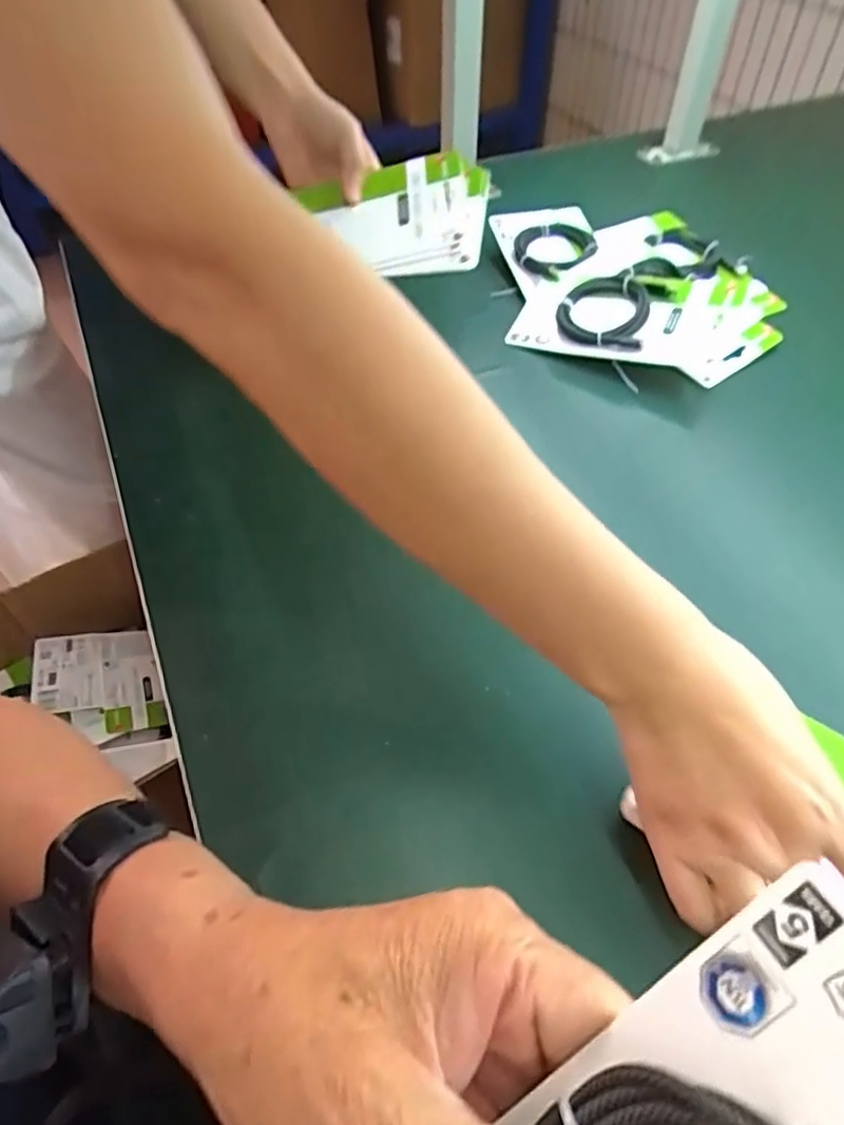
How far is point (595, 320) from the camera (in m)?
0.56
